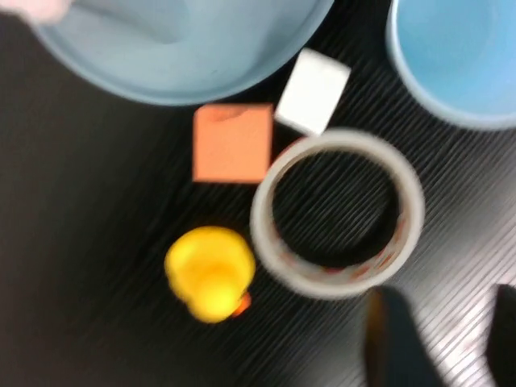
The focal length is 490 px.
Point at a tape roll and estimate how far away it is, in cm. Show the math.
Position in the image: (307, 278)
Edge pixels: (269, 169), (406, 260)
Size in pixels = sqrt((406 - 269)^2 + (260 - 169)^2) = 164 px
Actual size: about 9.1 cm
Distance = focal length * actual size / size in pixels = 490 * 9.1 / 164 = 27.2 cm
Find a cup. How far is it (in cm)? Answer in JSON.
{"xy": [452, 47], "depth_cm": 26.6}
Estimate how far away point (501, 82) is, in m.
0.263
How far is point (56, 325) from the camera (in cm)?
31.4
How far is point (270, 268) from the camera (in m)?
0.299
